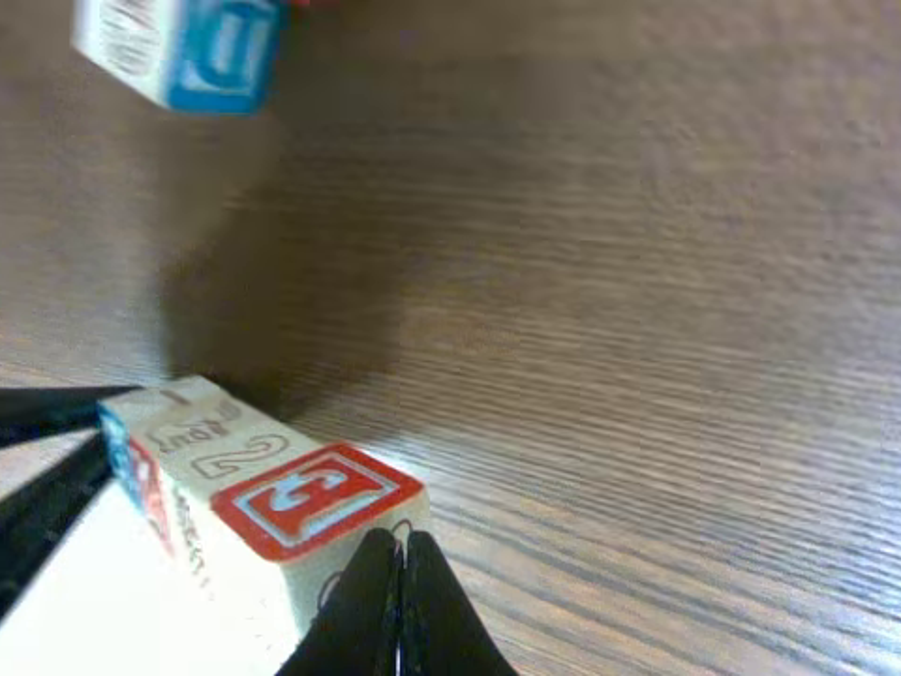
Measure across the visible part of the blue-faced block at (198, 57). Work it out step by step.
Actual size ≈ 4.4 cm
Edge pixels: (85, 57), (274, 57)
Apparent size = 274 - 85 = 189 px
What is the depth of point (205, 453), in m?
0.14
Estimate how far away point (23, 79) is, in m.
0.21
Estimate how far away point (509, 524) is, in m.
0.15
